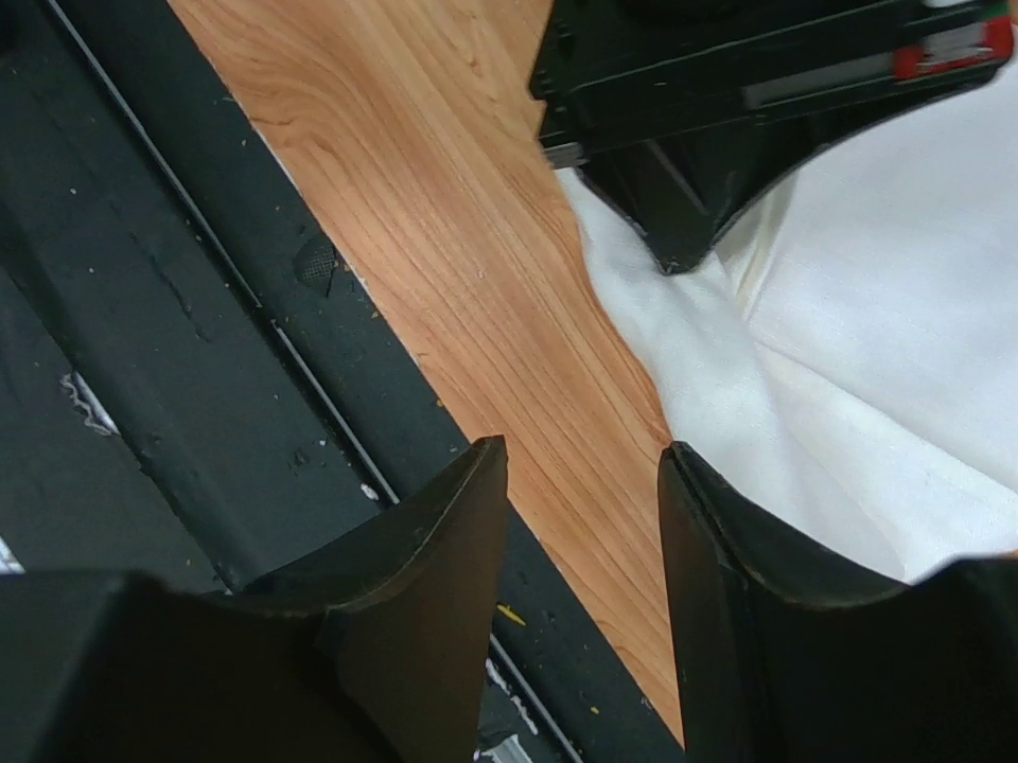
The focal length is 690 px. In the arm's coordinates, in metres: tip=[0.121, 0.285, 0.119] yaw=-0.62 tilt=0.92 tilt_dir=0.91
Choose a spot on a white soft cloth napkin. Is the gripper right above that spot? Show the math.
White soft cloth napkin: pixel (894, 353)
Where the gripper would land: (568, 435)
Gap right in the picture ≈ 0.124 m
Gap up in the picture ≈ 0.031 m
Picture right, in the arm's axes = (cos(yaw), sin(yaw)) = (cos(-0.62), sin(-0.62)) = (0.814, -0.581)
Picture up, in the arm's axes = (-sin(yaw), cos(yaw)) = (0.581, 0.814)
Move = gap right · picture right + gap up · picture up = 0.124 · (0.814, -0.581) + 0.031 · (0.581, 0.814) = (0.119, -0.047) m
Target = tip + move = (0.121, 0.285) + (0.119, -0.047) = (0.240, 0.238) m
Length of the move = √(0.119² + (-0.047)²) = 0.128 m
Lined up (within 0.02 m)? 0.128 ≥ 0.02, so no
